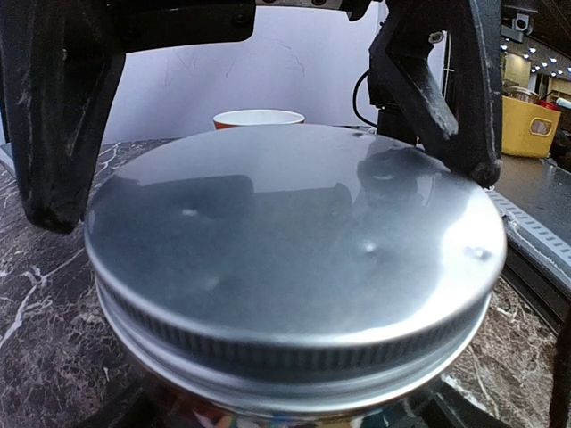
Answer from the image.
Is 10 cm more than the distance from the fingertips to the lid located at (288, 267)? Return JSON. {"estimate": true}
